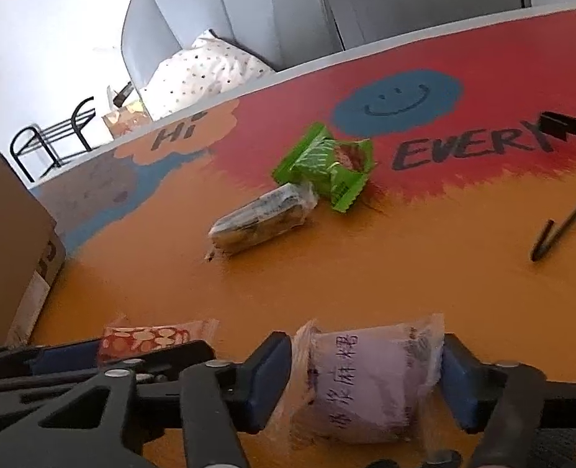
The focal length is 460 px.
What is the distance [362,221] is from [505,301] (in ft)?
0.292

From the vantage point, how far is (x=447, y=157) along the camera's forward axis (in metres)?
0.243

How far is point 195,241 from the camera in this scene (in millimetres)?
282

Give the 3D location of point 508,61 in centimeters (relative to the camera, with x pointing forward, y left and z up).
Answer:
(29.9, -16.0, 13.0)

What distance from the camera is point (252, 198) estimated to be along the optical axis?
0.290 m

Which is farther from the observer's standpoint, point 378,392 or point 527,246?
point 527,246

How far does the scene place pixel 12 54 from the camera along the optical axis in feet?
6.323

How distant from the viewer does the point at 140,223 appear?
1.080 ft

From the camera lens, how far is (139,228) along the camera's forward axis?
325 millimetres

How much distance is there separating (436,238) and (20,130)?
2.552 m

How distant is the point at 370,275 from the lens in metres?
0.205

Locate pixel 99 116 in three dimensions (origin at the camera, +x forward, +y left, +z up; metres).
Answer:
(1.854, 0.833, 0.499)

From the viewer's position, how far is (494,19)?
1.212ft

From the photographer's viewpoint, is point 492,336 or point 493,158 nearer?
point 492,336

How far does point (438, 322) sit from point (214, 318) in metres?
0.125

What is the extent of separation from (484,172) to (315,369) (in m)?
0.150

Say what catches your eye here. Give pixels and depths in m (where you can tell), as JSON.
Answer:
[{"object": "clear-wrapped brown snack", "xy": [262, 217]}, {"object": "green packet", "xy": [330, 164], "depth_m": 0.240}, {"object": "pale purple snack packet", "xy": [367, 382], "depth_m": 0.123}]

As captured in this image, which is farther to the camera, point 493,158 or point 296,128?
point 296,128
